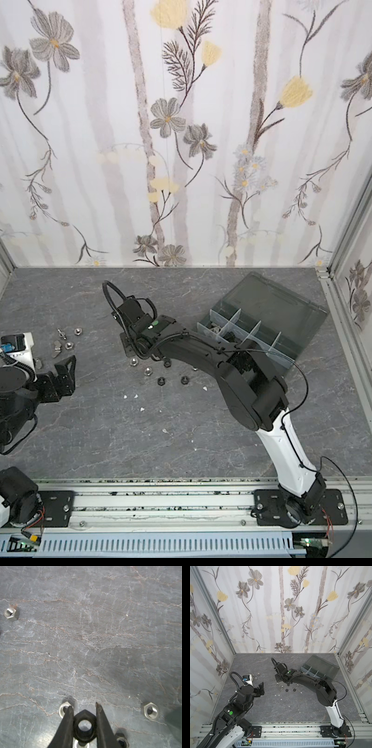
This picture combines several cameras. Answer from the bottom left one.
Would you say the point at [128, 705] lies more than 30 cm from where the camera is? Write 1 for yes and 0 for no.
0
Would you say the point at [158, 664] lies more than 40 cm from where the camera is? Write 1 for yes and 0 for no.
0
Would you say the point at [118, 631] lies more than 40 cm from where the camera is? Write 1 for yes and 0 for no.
0
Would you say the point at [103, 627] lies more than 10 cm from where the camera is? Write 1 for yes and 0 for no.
1
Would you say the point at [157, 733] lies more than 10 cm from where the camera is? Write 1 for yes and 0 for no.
1
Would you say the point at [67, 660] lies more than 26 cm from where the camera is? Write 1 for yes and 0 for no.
0
